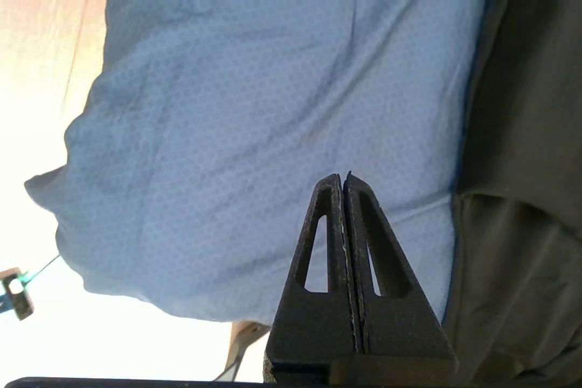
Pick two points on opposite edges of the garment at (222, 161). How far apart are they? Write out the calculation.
Actual span ≈ 32.5 cm
Edges: (67, 161), (456, 161)
Apparent span = 456 − 67 = 389 px
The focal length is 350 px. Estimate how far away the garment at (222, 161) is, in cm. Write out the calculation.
Distance = focal length × actual span / apparent span = 350 × 32.5 / 389 = 29.2 cm
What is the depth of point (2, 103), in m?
0.81
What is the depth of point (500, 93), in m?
0.28
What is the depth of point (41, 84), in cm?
82.9
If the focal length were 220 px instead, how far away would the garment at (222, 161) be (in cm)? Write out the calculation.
Distance = focal length × actual span / apparent span = 220 × 32.5 / 389 = 18.4 cm
